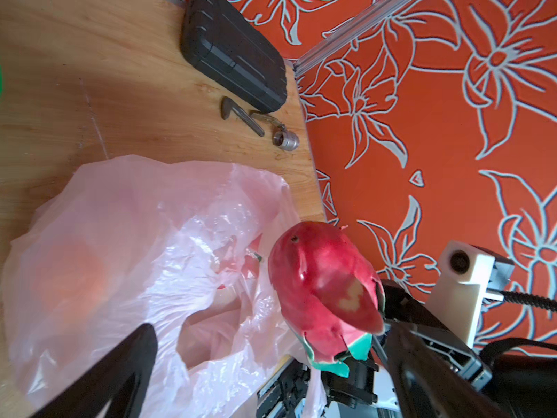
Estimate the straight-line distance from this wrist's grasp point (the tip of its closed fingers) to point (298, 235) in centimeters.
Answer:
8.2

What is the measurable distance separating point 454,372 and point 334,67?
82.4 cm

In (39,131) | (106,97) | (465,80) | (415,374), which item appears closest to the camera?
(415,374)

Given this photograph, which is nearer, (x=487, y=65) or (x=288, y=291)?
(x=288, y=291)

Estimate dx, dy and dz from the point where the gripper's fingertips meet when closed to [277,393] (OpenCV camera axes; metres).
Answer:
(0.003, 0.292, 0.378)

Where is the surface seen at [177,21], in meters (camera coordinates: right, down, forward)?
(-0.194, -0.336, 0.432)

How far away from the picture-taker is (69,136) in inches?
11.08

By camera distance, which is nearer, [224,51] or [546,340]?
[224,51]

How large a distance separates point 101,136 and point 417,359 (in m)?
0.39

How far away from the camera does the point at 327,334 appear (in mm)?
159

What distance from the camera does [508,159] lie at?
1.742ft

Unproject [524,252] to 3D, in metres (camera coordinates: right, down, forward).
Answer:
(0.540, 0.088, 0.538)

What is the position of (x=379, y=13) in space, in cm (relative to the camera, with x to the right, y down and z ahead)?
(27.4, -49.7, 63.0)

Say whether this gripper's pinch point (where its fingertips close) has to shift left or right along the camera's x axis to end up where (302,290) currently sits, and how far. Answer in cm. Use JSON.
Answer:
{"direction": "right", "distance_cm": 2.0}

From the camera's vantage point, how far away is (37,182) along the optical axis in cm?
25.4

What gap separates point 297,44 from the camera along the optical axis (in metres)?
0.70

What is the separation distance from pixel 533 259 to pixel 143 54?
86.1 cm

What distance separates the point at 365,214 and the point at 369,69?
0.40 meters

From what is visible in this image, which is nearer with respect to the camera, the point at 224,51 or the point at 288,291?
the point at 288,291

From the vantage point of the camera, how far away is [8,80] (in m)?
0.25

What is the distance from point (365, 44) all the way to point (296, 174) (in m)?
0.41

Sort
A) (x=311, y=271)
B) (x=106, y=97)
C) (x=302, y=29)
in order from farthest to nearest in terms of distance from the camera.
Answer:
1. (x=302, y=29)
2. (x=106, y=97)
3. (x=311, y=271)

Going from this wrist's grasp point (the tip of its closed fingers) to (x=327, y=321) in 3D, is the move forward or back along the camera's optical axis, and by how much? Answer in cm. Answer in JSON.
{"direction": "forward", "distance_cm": 5.7}

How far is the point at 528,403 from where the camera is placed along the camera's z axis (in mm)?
216

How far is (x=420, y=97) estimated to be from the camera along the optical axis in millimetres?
615

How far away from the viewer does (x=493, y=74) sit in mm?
526

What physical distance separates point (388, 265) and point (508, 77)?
19.70 inches
